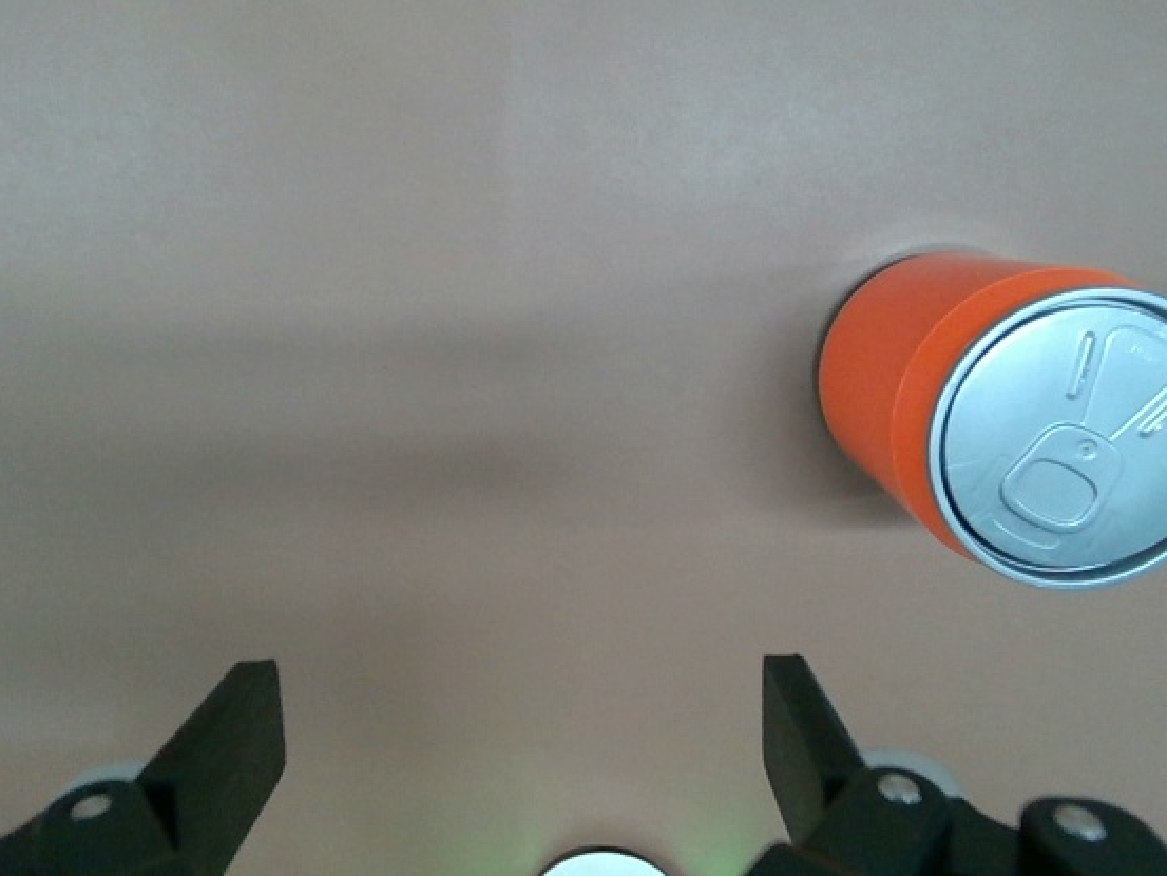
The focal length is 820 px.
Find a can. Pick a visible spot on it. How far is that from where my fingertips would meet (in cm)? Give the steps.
Where the fingertips would meet: at (523, 670), depth: about 16.4 cm
Can: at (1047, 410), depth: about 42.1 cm
Forward = object depth - fingertip depth = 42.1 - 16.4 = 25.7 cm
Right of the fingertips: about 25.5 cm
Down from the fingertips: about -4.0 cm
Distance = sqrt(forward^2 + right^2 + down^2) = sqrt(25.7^2 + 25.5^2 + (-4.0)^2) = 36.4 cm
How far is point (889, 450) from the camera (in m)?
0.475
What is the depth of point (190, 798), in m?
0.115
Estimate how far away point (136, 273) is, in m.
0.637
